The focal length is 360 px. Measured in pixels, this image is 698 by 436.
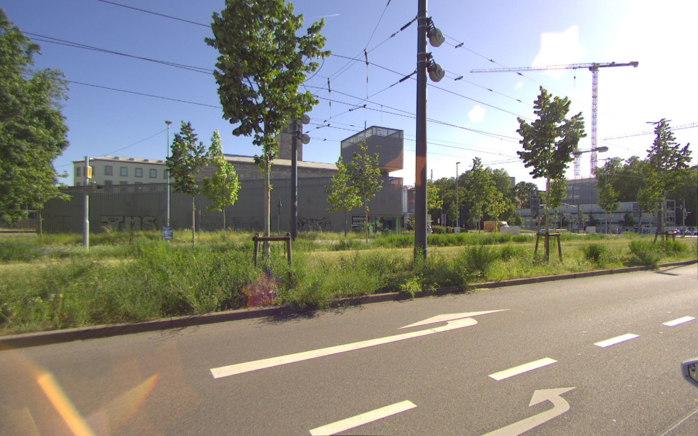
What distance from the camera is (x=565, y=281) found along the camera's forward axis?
345 inches

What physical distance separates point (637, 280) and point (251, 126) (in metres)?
10.1

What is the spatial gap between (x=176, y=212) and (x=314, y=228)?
47.4ft

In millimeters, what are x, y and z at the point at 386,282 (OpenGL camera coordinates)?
(697, -1180, -7103)

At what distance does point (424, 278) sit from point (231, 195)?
26.0 metres

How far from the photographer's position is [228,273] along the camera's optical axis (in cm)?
593

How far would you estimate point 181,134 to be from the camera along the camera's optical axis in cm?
1631

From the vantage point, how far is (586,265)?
35.8 feet

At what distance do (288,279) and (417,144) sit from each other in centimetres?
592

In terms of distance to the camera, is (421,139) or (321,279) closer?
(321,279)

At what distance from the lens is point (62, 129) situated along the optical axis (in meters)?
28.9

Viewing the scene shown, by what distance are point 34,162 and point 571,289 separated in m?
34.8

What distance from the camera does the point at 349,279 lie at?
248 inches

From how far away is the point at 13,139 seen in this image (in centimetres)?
2455

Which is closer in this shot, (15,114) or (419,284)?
(419,284)

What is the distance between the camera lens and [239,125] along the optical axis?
6589mm

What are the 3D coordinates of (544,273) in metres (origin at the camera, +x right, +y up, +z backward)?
(5.01, -1.32, -9.30)

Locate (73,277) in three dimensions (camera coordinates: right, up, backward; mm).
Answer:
(-4447, -867, -5723)

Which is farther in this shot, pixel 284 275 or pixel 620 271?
pixel 620 271

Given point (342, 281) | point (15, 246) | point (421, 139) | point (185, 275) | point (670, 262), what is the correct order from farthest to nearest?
point (670, 262), point (15, 246), point (421, 139), point (342, 281), point (185, 275)

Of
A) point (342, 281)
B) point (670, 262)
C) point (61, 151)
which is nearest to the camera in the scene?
point (342, 281)

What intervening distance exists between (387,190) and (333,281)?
3939 centimetres

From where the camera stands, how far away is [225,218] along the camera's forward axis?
36.9m
